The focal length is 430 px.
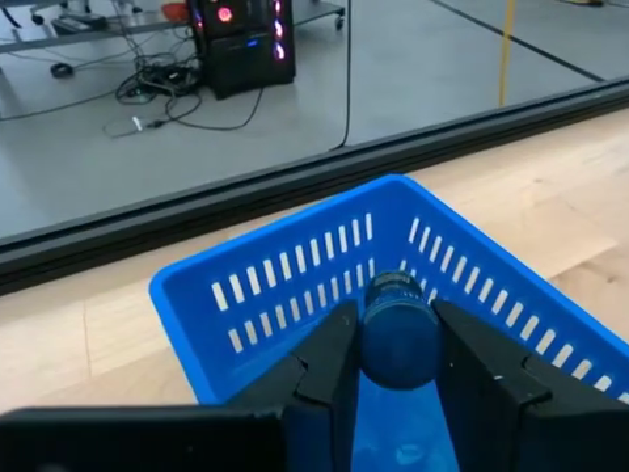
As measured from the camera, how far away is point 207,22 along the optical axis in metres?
1.983

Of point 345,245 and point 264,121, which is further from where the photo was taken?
point 264,121

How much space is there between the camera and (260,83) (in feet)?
7.360

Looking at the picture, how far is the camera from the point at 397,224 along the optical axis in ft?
0.631

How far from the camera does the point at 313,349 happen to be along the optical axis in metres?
0.077

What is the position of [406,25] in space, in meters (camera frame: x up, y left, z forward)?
(1.464, -0.647, 2.910)

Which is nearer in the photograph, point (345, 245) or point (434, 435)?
point (434, 435)

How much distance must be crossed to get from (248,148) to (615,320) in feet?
5.834

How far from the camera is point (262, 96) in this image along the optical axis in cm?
220.8

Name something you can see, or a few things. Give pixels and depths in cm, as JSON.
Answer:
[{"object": "blue can", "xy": [397, 344], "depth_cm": 8.6}, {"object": "blue basket", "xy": [325, 269], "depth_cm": 18.7}]

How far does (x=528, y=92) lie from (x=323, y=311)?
2381 millimetres

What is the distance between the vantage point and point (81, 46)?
281.6 cm

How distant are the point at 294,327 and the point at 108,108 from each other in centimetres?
234.5

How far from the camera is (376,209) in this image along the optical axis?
18.6cm

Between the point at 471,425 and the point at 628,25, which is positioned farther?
the point at 628,25

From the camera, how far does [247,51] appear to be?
83.33 inches

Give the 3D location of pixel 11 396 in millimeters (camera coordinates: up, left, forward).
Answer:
(-65, 122, 182)

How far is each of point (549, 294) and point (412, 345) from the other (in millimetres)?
77
